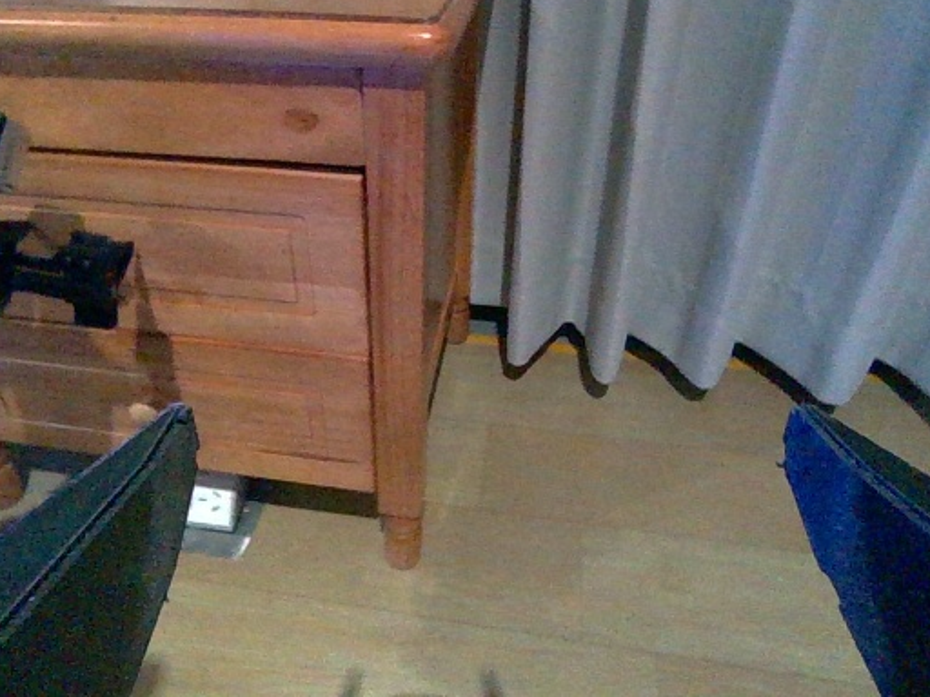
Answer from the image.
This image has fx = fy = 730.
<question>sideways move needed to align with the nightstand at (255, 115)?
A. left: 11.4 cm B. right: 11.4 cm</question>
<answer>A</answer>
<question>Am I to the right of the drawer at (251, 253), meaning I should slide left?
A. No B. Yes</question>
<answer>B</answer>
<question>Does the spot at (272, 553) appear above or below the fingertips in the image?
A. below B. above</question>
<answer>A</answer>
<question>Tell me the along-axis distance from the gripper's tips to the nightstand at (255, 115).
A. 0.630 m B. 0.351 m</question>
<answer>B</answer>
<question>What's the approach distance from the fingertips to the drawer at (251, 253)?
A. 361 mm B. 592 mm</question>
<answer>A</answer>
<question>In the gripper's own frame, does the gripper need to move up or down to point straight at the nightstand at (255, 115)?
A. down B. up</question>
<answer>A</answer>
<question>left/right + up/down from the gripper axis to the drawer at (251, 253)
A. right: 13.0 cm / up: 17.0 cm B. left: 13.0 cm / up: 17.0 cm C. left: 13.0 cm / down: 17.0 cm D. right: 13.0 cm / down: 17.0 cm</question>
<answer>C</answer>
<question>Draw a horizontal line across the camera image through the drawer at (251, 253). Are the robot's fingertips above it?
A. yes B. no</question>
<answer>B</answer>
